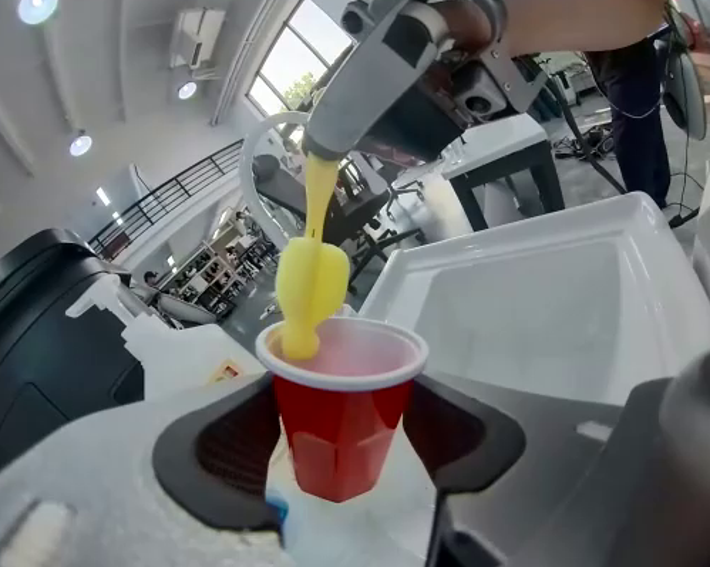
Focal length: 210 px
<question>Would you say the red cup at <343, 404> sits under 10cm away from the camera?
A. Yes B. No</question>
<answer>A.</answer>
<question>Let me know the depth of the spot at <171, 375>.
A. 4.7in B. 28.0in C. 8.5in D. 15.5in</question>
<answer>A.</answer>
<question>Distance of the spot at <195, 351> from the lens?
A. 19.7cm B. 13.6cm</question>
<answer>B.</answer>
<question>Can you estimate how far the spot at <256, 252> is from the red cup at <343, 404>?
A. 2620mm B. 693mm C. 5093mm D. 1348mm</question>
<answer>C.</answer>
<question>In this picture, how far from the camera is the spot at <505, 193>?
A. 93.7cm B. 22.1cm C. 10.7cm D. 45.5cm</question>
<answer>A.</answer>
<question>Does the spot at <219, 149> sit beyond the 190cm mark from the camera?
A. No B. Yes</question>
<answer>B.</answer>
